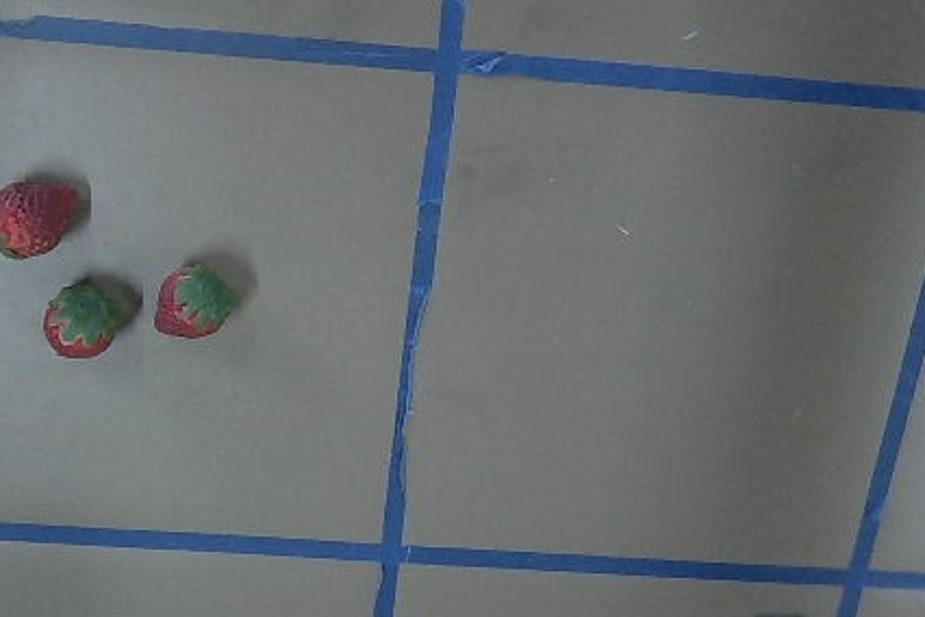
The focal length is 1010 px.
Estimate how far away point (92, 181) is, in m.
0.436
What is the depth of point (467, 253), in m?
0.450
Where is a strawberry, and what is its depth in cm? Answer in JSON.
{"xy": [27, 216], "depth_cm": 41.1}
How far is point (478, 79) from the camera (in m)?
0.429
